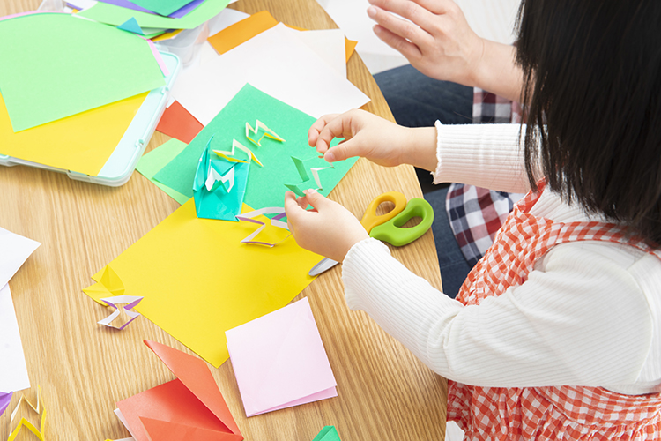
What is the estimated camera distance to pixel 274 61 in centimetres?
74

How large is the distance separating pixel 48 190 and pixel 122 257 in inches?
6.0

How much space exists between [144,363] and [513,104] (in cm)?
73

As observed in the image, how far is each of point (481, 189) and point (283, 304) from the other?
1.49 ft

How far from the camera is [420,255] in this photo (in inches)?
23.4

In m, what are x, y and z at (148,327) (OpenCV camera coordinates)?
(-0.21, 0.12, 0.54)

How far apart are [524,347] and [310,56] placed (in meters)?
0.53

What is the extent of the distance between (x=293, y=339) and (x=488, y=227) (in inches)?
17.4

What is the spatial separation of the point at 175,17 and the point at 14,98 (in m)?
0.27

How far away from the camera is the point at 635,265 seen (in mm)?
391

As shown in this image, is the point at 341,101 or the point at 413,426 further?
the point at 341,101

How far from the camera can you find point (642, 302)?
15.1 inches

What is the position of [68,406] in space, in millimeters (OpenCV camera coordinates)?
(-276, 196, 493)

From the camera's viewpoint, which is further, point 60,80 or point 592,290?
point 60,80

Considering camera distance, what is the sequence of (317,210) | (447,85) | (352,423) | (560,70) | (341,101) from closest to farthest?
(560,70)
(352,423)
(317,210)
(341,101)
(447,85)

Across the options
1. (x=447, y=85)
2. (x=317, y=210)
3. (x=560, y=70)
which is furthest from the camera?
(x=447, y=85)

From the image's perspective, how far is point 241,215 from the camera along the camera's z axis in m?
0.60

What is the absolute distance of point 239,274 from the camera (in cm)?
57

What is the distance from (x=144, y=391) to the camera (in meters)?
0.50

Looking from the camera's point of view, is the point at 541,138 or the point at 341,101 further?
the point at 341,101

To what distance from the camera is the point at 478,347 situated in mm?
471

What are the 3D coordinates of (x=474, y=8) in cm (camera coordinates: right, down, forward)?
(53, -78, 172)

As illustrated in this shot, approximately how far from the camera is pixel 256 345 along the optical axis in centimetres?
52
